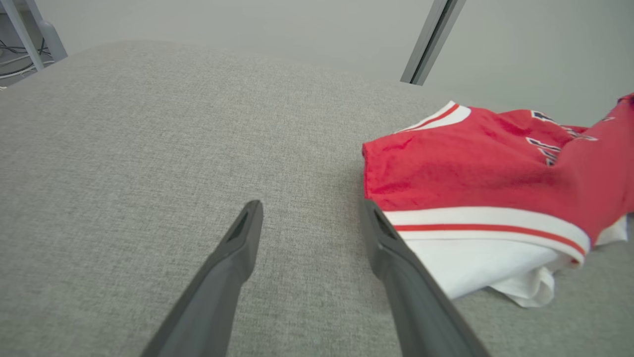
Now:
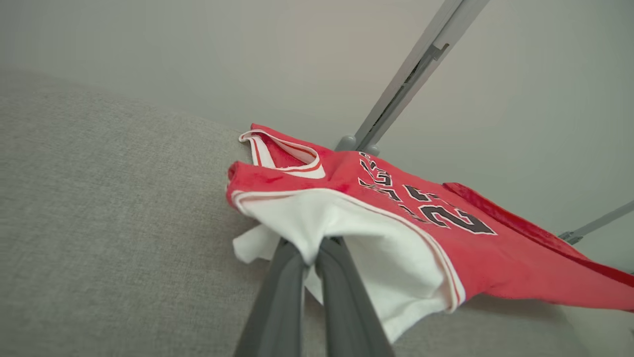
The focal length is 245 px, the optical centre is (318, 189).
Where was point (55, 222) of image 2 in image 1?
[213, 81]
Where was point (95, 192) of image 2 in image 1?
[229, 73]
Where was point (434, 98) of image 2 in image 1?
[470, 32]
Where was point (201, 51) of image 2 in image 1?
[263, 33]
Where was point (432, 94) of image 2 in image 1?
[467, 28]
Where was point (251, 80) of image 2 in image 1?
[303, 49]
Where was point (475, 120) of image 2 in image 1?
[518, 46]
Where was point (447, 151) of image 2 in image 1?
[494, 86]
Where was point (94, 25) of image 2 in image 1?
[186, 28]
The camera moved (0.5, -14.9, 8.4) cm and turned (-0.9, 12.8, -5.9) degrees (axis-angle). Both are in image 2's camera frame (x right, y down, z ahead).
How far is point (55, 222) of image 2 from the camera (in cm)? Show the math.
In image 1: (213, 81)
Lens distortion: too large to triangulate
Estimated depth: about 13.4 cm
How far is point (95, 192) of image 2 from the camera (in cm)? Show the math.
In image 1: (229, 73)
Lens distortion: too large to triangulate
Estimated depth: about 15.6 cm
